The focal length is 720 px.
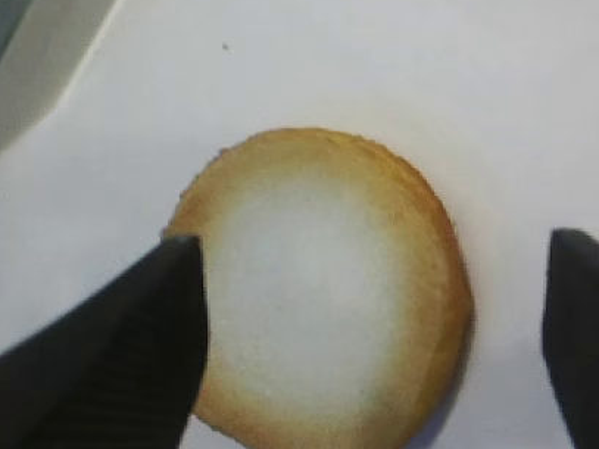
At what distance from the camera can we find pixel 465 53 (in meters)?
0.21

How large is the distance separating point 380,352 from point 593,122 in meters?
0.09

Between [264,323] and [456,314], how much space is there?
0.07m

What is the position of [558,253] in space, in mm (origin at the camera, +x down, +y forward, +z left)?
(5, 109, -40)

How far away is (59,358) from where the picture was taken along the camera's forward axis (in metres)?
0.08

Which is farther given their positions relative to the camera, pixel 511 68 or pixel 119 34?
pixel 119 34

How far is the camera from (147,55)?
26.5cm

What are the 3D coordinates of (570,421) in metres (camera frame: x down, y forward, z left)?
(0.030, 0.111, -0.041)

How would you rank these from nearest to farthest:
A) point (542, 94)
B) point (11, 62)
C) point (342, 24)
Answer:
1. point (542, 94)
2. point (342, 24)
3. point (11, 62)

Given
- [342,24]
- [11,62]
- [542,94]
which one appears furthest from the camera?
[11,62]

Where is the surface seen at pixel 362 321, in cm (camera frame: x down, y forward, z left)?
(2.9, 22.1, -1.9)

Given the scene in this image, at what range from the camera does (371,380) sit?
218 millimetres

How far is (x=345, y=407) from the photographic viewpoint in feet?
0.73

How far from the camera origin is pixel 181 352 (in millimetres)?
114

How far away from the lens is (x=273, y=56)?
0.24 m

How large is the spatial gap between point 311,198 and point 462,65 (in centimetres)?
6.2

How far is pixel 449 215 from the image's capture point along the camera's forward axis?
8.28 inches

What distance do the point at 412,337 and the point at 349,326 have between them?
21 mm

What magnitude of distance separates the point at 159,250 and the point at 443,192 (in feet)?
0.38

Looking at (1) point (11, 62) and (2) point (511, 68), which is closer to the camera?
(2) point (511, 68)

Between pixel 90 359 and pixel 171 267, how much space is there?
25 mm

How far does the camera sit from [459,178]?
20.9 cm

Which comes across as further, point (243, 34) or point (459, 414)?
point (243, 34)
